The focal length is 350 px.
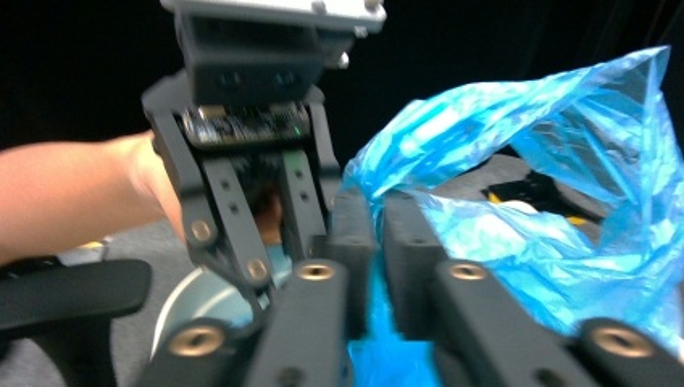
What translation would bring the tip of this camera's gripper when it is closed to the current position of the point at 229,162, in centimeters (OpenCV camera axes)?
(-5.2, -2.1, 2.5)

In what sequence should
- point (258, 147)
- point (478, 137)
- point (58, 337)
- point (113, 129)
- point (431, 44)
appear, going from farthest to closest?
1. point (431, 44)
2. point (113, 129)
3. point (58, 337)
4. point (258, 147)
5. point (478, 137)

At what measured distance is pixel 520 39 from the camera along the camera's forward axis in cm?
138.4

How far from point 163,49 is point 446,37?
3.150 feet

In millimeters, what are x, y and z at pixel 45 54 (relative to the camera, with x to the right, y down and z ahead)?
(-827, -395, 976)

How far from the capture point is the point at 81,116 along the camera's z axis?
109.7 centimetres

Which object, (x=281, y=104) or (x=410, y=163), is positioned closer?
(x=410, y=163)

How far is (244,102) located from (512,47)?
1.554 metres

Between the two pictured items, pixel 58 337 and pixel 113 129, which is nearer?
pixel 58 337

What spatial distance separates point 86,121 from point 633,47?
1.912 meters

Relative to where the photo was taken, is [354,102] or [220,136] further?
[354,102]

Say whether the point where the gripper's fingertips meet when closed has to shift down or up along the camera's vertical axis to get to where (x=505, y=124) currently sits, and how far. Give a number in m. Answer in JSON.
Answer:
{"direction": "up", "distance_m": 0.031}

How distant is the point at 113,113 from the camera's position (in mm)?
1120

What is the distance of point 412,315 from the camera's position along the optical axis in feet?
0.263

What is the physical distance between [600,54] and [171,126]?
1.653 m

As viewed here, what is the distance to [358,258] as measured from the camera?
79 mm

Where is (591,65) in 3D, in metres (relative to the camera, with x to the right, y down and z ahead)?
(0.970, -0.500, 1.341)

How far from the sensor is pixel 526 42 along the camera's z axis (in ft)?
4.601

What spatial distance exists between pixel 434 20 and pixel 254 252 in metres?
1.326

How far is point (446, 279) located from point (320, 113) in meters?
0.107

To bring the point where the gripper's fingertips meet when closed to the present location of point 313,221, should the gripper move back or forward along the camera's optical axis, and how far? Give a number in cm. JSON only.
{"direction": "forward", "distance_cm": 2.8}

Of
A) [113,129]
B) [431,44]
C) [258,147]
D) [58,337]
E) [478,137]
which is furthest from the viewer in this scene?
[431,44]

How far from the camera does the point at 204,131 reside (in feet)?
0.436

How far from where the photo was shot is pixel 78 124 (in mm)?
1107

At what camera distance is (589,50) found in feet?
4.364

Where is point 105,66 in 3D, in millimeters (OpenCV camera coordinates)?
(-702, -382, 1039)

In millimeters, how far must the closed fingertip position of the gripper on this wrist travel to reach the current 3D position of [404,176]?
21
